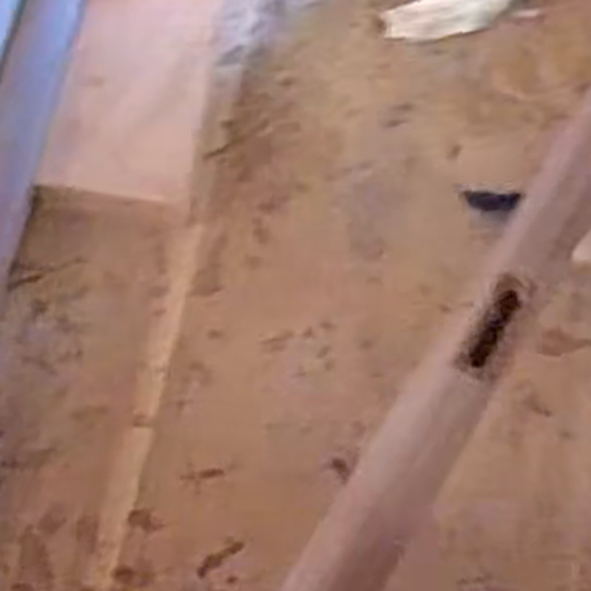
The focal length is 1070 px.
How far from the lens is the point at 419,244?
2.125 feet

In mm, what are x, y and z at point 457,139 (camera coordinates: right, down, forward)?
(100, -97, 678)

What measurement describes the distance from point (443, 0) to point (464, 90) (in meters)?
0.06

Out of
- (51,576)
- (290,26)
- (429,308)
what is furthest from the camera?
(290,26)

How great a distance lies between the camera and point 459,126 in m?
0.68

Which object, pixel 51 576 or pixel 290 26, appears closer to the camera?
pixel 51 576

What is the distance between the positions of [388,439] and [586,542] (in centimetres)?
12.7

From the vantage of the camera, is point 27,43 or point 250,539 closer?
point 250,539

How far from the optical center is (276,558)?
56.4cm

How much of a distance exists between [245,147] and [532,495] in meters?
0.27

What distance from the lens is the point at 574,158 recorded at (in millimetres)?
623

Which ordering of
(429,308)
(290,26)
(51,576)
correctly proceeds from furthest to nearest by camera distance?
(290,26), (429,308), (51,576)

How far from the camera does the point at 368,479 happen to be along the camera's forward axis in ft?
1.73

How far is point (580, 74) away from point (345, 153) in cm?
15.6

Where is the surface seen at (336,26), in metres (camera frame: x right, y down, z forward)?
(0.027, -0.180, 0.724)

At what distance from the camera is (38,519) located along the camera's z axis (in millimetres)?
571

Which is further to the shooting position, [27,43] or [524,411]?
[27,43]

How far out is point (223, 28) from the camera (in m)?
0.70

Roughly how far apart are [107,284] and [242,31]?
0.671 ft

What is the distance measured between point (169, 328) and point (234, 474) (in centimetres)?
9.6

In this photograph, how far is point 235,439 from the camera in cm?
59.6

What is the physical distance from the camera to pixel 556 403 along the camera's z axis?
0.60 metres

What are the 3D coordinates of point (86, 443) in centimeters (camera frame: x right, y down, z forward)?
(-11.8, 8.3, 59.3)
